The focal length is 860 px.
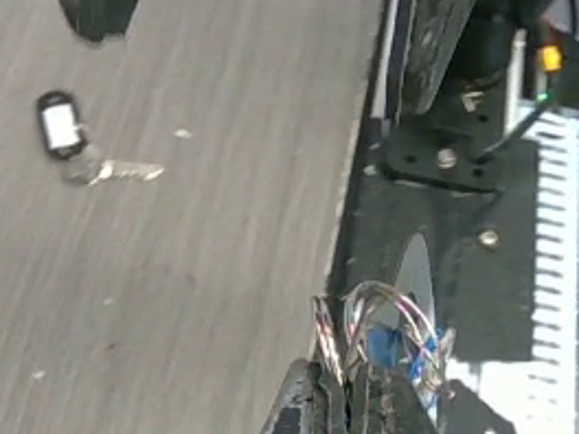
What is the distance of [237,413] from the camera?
416mm

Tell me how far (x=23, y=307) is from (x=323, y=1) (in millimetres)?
270

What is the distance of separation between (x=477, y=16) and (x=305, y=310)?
18.3cm

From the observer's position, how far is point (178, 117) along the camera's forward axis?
19.89 inches

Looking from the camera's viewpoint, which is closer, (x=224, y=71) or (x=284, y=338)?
(x=284, y=338)

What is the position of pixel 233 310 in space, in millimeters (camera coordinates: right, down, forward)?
(-28, 48, 444)

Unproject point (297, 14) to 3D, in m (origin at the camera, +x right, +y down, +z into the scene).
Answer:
(0.006, -0.127, 0.554)

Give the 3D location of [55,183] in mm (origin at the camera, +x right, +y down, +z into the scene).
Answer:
(-124, -18, 477)

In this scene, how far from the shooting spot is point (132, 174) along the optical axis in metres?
0.482

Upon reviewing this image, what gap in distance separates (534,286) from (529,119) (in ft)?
0.308

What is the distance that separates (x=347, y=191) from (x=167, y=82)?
0.410ft

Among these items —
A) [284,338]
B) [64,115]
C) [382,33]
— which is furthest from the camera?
[382,33]

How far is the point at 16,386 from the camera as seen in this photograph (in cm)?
41.6

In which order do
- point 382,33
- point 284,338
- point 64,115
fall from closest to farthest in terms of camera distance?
point 284,338, point 64,115, point 382,33

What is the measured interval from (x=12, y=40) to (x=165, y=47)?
88 mm

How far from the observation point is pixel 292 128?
50.8 centimetres

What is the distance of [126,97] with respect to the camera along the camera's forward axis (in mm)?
510

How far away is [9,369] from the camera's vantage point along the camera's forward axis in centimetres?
42.1

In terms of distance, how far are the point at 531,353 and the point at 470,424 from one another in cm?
5.4

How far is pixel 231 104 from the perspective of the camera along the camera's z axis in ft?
1.683

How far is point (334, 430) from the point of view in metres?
0.105

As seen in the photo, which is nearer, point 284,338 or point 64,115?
point 284,338
